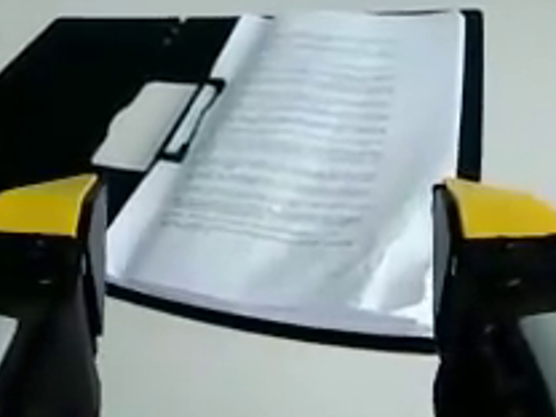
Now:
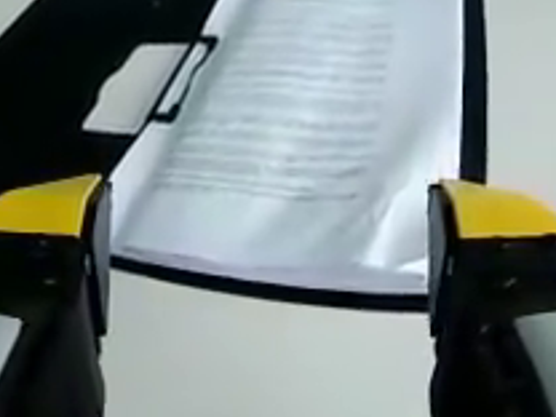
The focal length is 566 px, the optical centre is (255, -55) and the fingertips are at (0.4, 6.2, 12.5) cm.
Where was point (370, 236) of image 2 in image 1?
[365, 282]
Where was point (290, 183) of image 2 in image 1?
[292, 227]
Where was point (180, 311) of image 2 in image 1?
[184, 343]
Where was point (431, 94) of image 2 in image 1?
[430, 146]
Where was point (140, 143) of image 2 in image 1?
[149, 180]
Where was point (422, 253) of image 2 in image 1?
[415, 298]
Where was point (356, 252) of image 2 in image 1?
[353, 296]
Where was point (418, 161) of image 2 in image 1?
[414, 212]
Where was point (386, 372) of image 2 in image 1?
[381, 406]
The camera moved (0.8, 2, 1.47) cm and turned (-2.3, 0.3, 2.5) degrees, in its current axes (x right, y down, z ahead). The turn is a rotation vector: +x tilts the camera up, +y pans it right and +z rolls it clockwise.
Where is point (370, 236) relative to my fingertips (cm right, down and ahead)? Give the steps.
Same point in image 1: (365, 282)
Lens distortion: too large to triangulate
Estimated depth ≈ 25.1 cm
Right of the camera ≈ 5.7 cm
Down from the camera ≈ 14.5 cm
Offset = (right, down, depth) - fingertips = (5.7, 14.5, 25.1) - (0.4, 6.2, 12.5) = (5.3, 8.3, 12.6) cm
Between the fingers? no
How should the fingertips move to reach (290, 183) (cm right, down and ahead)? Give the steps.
Same point in image 1: (292, 227)
Lens distortion: too large to triangulate
Estimated depth ≈ 29.8 cm
Right of the camera ≈ 2.0 cm
Down from the camera ≈ 13.4 cm
Offset = (right, down, depth) - fingertips = (2.0, 13.4, 29.8) - (0.4, 6.2, 12.5) = (1.6, 7.2, 17.3) cm
Between the fingers? no
